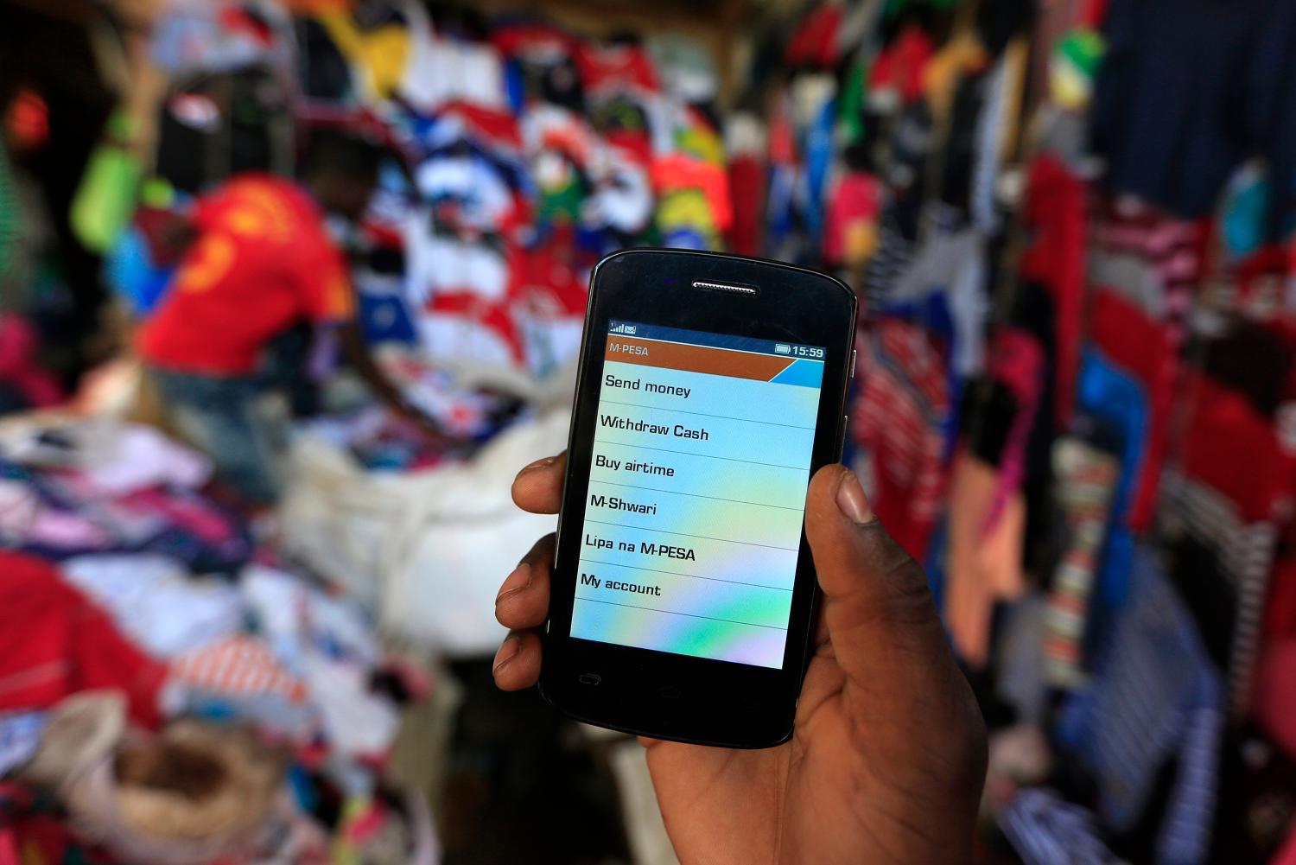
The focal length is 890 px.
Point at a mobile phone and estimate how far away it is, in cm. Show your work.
Pixel: (696, 494)
Edges: (661, 735), (727, 257)
Size in pixels = √((727 − 661)² + (735 − 257)²) = 483 px
Actual size ≈ 11.3 cm
Depth = focal length × actual size / size in pixels = 890 × 11.3 / 483 = 20.8 cm
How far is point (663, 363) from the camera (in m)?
0.209
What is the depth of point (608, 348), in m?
0.211
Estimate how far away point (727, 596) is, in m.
0.207
